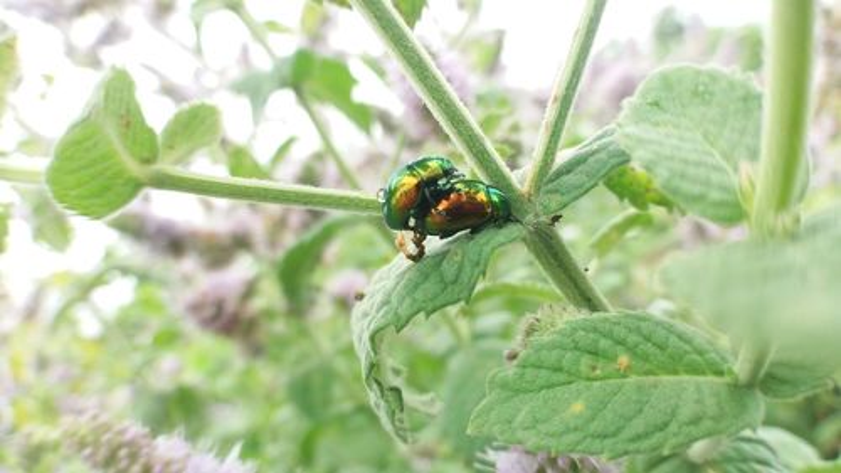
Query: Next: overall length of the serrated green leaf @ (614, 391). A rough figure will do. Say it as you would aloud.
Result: three centimetres
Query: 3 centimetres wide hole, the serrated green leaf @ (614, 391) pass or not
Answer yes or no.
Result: yes
